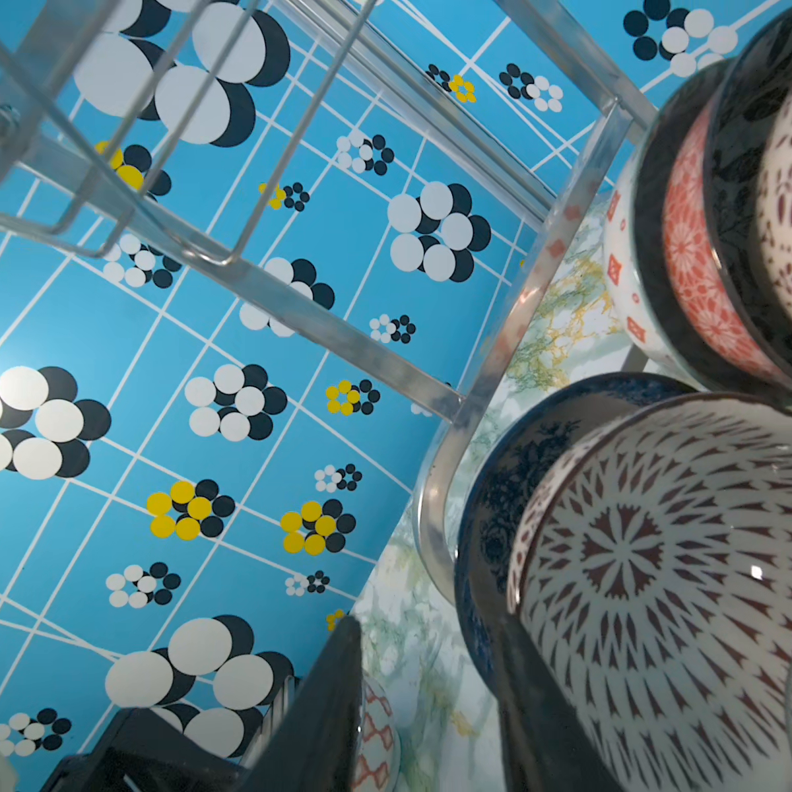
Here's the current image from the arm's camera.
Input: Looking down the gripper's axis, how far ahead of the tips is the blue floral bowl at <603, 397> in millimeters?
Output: 71
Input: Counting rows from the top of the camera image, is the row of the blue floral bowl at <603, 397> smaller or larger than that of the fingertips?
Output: smaller
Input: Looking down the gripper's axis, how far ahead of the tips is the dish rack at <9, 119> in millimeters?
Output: 79
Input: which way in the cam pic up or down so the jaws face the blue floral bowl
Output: up
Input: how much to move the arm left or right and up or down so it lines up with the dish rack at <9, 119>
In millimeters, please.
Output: left 116, then up 95
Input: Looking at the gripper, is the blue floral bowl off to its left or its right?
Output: right
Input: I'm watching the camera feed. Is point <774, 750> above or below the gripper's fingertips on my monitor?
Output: below
